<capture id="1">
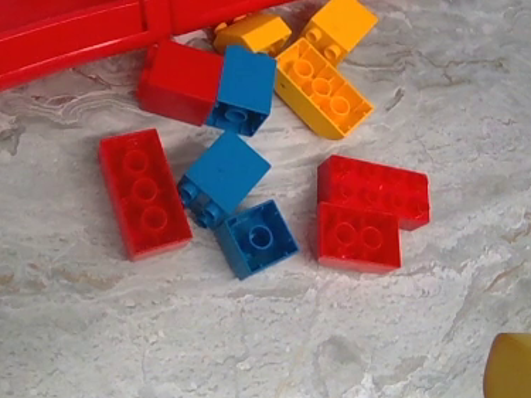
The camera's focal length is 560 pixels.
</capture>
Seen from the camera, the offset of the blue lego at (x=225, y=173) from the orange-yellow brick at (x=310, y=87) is 5.5 centimeters left, 5.2 centimeters down and 5.0 centimeters back.
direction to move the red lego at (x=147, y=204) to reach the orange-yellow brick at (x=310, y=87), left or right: right
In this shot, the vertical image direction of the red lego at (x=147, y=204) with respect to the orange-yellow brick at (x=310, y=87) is down.
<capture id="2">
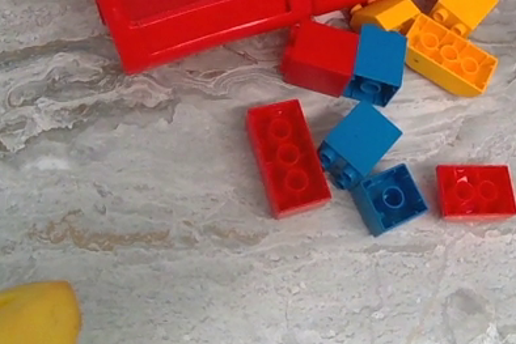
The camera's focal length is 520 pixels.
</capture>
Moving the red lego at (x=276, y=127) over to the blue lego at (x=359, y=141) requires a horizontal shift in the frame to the right.
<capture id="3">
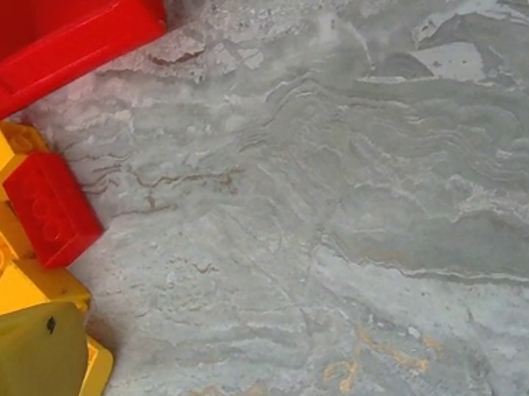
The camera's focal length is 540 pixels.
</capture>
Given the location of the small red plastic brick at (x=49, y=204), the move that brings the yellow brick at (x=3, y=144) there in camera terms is 3.3 centimeters right, 3.5 centimeters down and 1.0 centimeters back.
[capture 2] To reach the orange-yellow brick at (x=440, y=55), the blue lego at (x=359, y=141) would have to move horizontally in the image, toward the right.
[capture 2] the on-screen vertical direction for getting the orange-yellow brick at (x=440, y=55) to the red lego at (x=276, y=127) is down
